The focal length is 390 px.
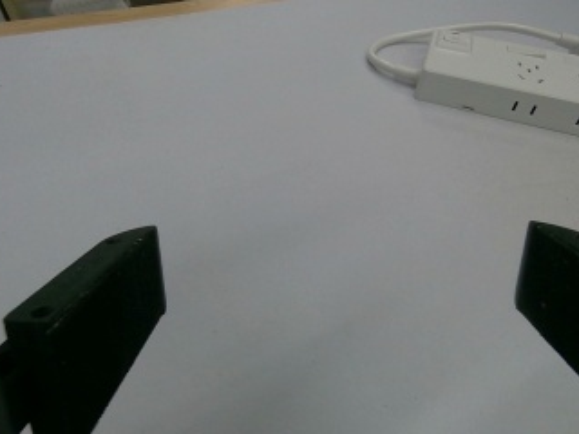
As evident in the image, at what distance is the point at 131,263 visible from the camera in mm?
80

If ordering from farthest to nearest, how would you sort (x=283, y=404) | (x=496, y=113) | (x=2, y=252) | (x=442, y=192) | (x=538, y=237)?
(x=496, y=113) > (x=442, y=192) > (x=2, y=252) > (x=283, y=404) > (x=538, y=237)

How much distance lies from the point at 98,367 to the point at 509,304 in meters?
0.174

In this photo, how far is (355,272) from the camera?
0.187 meters

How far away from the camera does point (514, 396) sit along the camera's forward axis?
0.149m

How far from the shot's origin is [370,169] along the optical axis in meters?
0.241

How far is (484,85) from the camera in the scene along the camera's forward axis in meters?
0.276

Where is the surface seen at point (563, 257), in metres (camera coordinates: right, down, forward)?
(0.058, 0.009, 0.081)

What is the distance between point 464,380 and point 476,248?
7.3 centimetres

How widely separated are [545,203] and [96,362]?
0.803ft

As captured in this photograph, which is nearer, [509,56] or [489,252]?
[489,252]

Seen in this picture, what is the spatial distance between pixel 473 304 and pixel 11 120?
0.297 metres

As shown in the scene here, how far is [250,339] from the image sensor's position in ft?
0.531

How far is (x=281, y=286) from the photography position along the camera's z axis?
0.590ft

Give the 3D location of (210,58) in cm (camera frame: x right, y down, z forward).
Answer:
(-6.6, -13.3, 33.1)

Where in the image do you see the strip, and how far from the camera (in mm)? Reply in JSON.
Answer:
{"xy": [549, 85], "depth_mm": 276}

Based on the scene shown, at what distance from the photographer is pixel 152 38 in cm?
35.2
